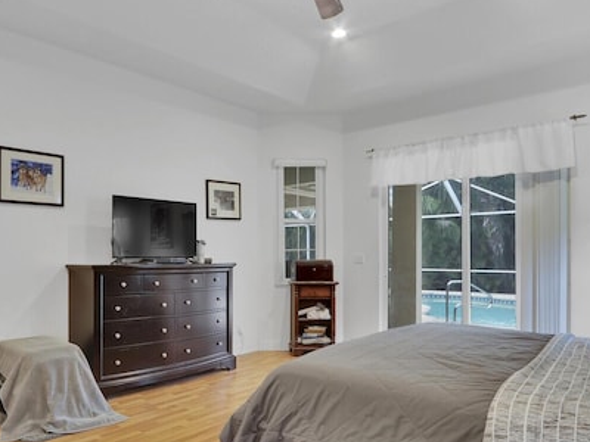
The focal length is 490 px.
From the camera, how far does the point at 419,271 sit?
5.56 meters

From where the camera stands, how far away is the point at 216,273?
15.4 ft

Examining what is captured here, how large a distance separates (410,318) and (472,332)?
2.48 meters

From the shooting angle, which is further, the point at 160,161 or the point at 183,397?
the point at 160,161

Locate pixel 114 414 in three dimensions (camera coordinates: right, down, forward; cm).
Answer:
(-127, 136, 327)

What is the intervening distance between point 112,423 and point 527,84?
463 cm

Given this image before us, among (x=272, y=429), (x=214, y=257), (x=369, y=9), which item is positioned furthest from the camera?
(x=214, y=257)

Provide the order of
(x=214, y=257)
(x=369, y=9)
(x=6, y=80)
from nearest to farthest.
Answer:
(x=6, y=80) < (x=369, y=9) < (x=214, y=257)

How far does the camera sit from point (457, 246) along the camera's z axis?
5314 millimetres

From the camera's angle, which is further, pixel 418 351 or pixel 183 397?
pixel 183 397

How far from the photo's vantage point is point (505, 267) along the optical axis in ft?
16.5

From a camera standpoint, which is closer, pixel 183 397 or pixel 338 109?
pixel 183 397

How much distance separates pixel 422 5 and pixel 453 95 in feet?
4.11

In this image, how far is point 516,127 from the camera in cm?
491

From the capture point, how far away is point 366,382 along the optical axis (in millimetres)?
2017

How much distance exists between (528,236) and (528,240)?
0.04 meters

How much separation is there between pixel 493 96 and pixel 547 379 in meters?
3.76

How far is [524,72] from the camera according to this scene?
4.93 meters

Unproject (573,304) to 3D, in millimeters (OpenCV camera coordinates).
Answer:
(2379, 731, 4580)

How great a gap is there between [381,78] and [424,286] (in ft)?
7.37

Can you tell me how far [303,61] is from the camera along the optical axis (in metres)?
5.19

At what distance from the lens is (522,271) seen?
189 inches

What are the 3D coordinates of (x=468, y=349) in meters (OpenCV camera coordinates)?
(0.86, 0.66, 2.60)
